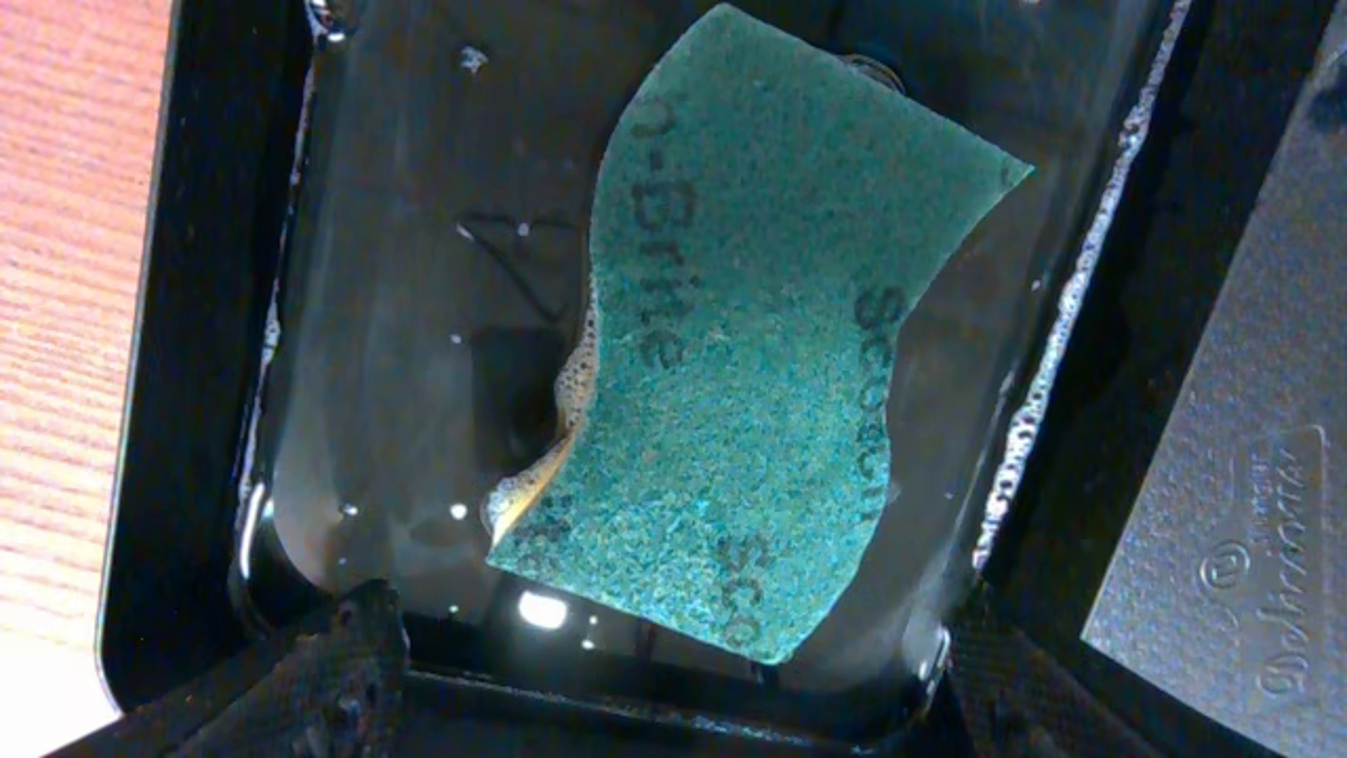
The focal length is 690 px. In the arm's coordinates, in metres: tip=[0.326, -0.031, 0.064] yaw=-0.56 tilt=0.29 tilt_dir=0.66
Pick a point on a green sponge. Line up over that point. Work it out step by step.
Green sponge: at (792, 198)
Where the gripper would land: (653, 517)
Gap right in the image ≈ 0.025 m
Gap up in the image ≈ 0.060 m
Image right, in the arm's axes = (cos(yaw), sin(yaw)) = (cos(-0.56), sin(-0.56)) = (0.847, -0.531)
Image up, in the arm's axes = (-sin(yaw), cos(yaw)) = (0.531, 0.847)
Move = gap right × image right + gap up × image up = 0.025 × (0.847, -0.531) + 0.060 × (0.531, 0.847) = (0.053, 0.038) m
Target = tip + move = (0.326, -0.031) + (0.053, 0.038) = (0.379, 0.007) m
Distance to move = √(0.053² + 0.038²) = 0.065 m
Lined up before moving (within 0.02 m)? 0.065 ≥ 0.02, so no
